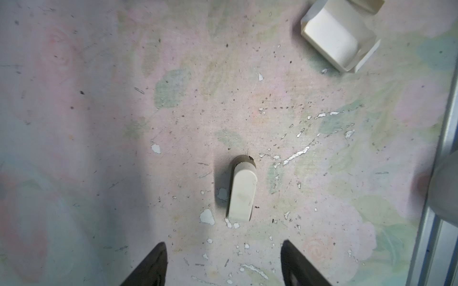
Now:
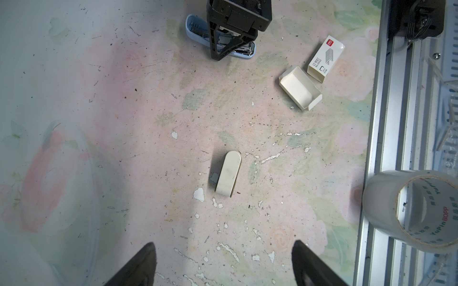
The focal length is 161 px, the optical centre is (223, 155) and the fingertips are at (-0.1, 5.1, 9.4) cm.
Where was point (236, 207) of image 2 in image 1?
[256, 224]
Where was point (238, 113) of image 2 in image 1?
[241, 97]
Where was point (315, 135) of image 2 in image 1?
[362, 109]
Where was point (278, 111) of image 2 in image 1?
[302, 82]
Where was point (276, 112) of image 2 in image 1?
[299, 84]
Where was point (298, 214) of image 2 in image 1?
[338, 220]
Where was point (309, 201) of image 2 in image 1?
[353, 201]
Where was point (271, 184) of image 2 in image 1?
[300, 190]
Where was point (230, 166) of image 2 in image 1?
[243, 190]
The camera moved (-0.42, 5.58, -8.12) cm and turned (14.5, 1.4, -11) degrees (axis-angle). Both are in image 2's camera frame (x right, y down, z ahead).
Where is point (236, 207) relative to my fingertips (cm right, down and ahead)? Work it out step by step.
Same point in image 1: (256, 224)
Lens distortion: small
Without the rotation = (256, 224) rotated by (-14.5, -1.4, 11) degrees = (237, 285)
Parallax in y = 285 − 207 = 78 px
Pixels from centre = 285 − 155 = 130 px
Depth = (focal length × move down − pixels from centre × move ahead) / parallax = (161 × 5.58 − 130 × (-8.12)) / 78 = (898.38 − (-1055.6)) / 78 = 1953.98 / 78 = 25.1 cm
Right of the camera ≈ 2.0 cm
Down from the camera ≈ 7.5 cm
Offset = (right, down, depth) − fingertips = (2.0, 7.5, 25.1) − (-0.1, 5.1, 9.4) = (2.1, 2.4, 15.7) cm
Between the fingers? no
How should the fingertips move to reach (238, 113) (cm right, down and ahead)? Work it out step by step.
Same point in image 1: (241, 97)
Lens distortion: small
Without the rotation = (241, 97) rotated by (-14.5, -1.4, 11) degrees = (243, 144)
Parallax in y = 144 − 113 = 31 px
Pixels from centre = 144 − 155 = -11 px
Depth = (focal length × move down − pixels from centre × move ahead) / parallax = (161 × 5.58 − (-11) × (-8.12)) / 31 = (898.38 − 89.32) / 31 = 809.06 / 31 = 26.1 cm
Right of the camera ≈ 2.6 cm
Down from the camera ≈ -6.4 cm
Offset = (right, down, depth) − fingertips = (2.6, -6.4, 26.1) − (-0.1, 5.1, 9.4) = (2.7, -11.5, 16.7) cm
Between the fingers? no
